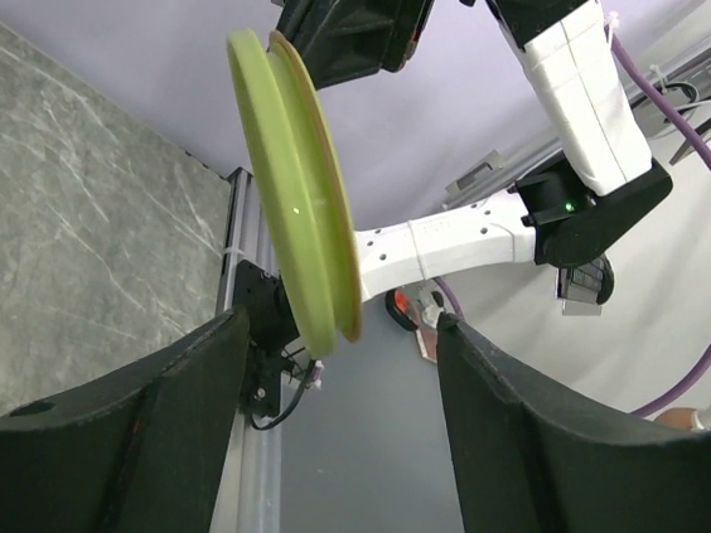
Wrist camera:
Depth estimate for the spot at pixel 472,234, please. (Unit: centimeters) It's roughly 45.8 cm from the lens.
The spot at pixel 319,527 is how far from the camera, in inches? About 19.8 in.
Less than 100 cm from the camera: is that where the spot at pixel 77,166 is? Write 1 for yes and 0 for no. 1
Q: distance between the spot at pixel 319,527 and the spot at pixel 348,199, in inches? They're about 19.9 in apart.
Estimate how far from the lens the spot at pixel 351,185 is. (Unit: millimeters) Roughly 814 mm.
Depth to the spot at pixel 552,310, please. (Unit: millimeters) Approximately 1255 mm.
